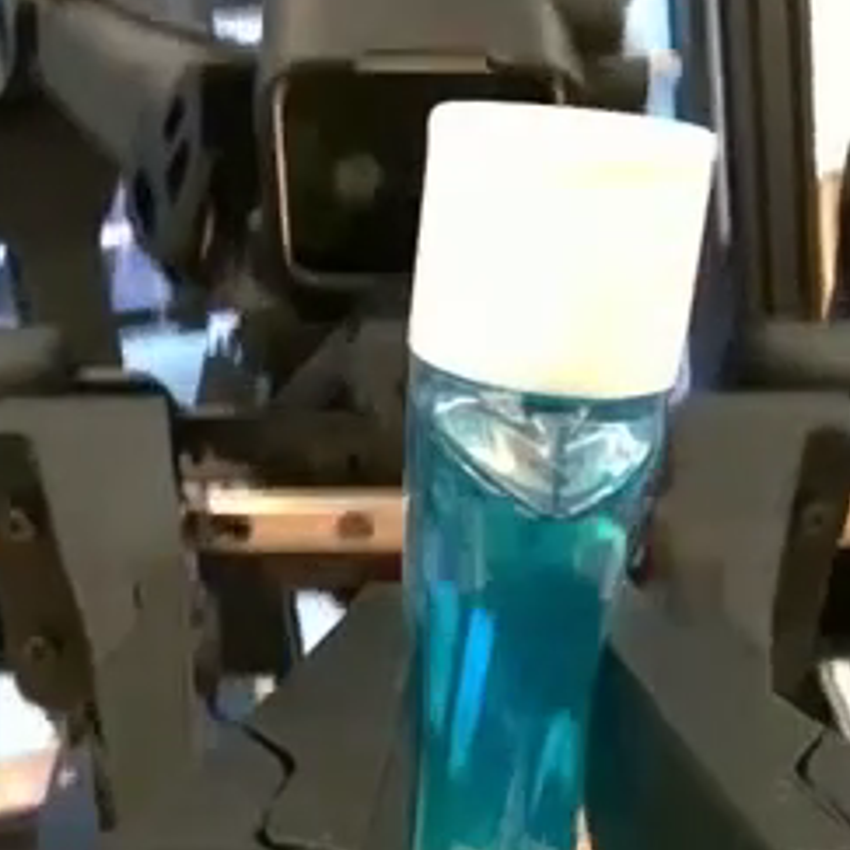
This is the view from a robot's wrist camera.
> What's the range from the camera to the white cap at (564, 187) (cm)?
About 8.2cm.
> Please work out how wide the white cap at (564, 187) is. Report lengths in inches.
About 0.8in.
